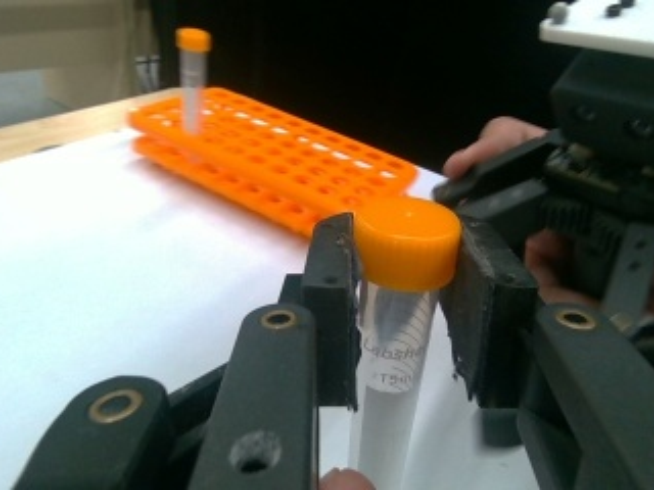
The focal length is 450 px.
Question: What distance separates the orange-capped tube at (x=391, y=348) from the camera, in centimetres? Return JSON.
Answer: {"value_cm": 9.5}

Question: is the spot at pixel (x=481, y=348) closer than 20 centimeters to the camera
Return JSON.
Answer: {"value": true}

Question: Compare the spot at pixel (x=301, y=129) with the spot at pixel (x=211, y=52): which one is closer to the camera? Return JSON.
Answer: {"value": "spot at pixel (x=301, y=129)"}

